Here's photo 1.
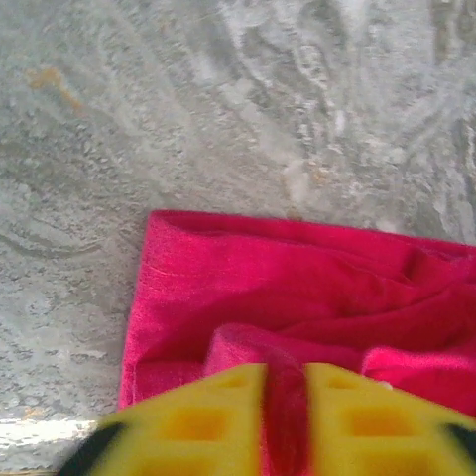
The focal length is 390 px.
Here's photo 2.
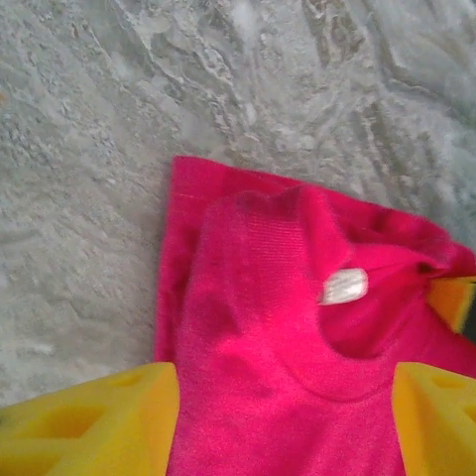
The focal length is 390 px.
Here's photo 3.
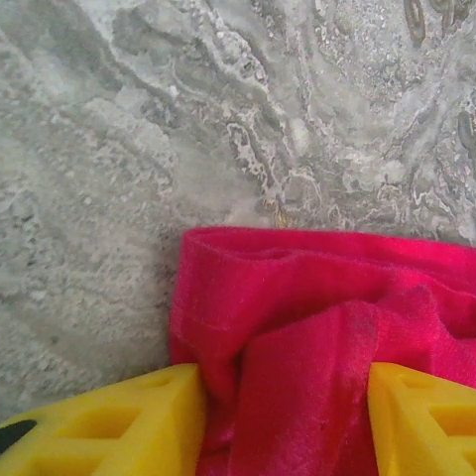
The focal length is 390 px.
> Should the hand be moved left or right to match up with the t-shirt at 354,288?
Right, I think.
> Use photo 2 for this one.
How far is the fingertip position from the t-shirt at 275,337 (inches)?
1.8 inches.
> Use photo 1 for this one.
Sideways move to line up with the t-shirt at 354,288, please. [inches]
It's 1.2 inches to the right.
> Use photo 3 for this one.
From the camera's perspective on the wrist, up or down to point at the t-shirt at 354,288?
Looks like up.
